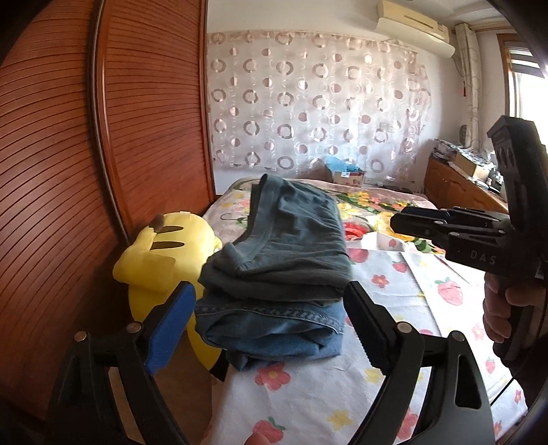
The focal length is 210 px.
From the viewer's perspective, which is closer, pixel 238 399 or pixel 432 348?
pixel 432 348

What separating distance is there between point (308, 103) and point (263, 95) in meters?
0.405

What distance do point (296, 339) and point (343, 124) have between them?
193.1cm

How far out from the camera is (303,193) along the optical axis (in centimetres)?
31.1

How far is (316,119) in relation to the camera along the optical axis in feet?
5.464

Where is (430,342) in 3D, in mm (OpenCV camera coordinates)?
(64, 44, 57)

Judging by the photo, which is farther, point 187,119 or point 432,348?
point 187,119

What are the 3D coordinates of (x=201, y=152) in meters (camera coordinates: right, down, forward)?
(-0.342, -0.404, 0.995)

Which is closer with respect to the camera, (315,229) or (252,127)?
(315,229)

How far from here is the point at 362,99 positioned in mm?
1482

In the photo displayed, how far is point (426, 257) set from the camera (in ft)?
1.187

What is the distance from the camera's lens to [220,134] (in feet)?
6.066

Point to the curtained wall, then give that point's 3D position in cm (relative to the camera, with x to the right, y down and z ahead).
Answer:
(315, 102), at (41.0, -113.5, 158.1)

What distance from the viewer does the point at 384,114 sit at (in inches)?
59.38

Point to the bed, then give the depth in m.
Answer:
(393,291), 0.301 m

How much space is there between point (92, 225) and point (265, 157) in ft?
5.627

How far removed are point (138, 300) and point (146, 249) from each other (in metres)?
0.121

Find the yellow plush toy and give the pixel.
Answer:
(160, 253)

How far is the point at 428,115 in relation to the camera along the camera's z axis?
1388 mm

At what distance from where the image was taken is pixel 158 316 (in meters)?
0.075
